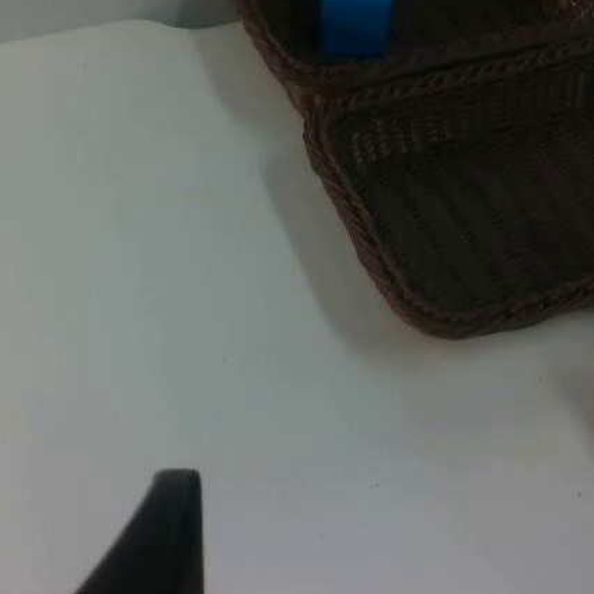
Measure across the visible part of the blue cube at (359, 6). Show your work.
Real span: about 4.8 cm
Endpoints: (322, 6), (391, 6)
Span in the image = 391 - 322 = 69 px
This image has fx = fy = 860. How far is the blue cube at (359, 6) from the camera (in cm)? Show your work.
Depth = focal length * real span / span in the image = 860 * 4.8 / 69 = 59.8 cm
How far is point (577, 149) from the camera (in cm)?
60.6
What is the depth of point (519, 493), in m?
0.476
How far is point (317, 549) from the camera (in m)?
0.458
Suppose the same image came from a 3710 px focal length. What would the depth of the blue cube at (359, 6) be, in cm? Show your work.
Depth = focal length * real span / span in the image = 3710 * 4.8 / 69 = 258.1 cm
